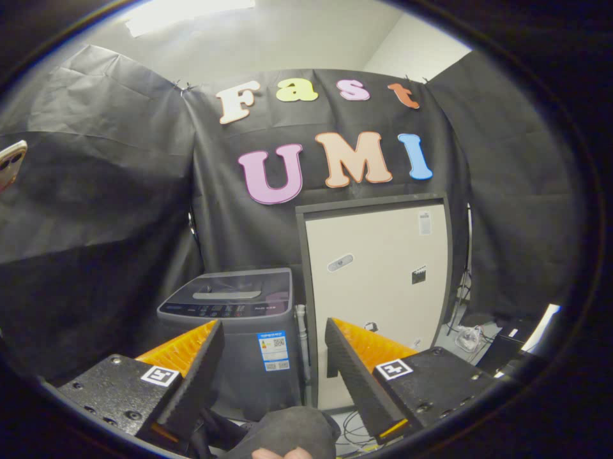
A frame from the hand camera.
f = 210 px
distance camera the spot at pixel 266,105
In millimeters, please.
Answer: Approximately 657 millimeters
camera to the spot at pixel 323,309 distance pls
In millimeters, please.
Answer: Approximately 303 millimeters
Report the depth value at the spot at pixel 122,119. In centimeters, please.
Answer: Approximately 34.3 centimeters
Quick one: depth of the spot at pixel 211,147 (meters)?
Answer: Approximately 0.650 meters
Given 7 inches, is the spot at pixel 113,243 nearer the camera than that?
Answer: No
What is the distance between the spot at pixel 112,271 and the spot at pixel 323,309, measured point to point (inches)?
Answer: Approximately 19.8 inches
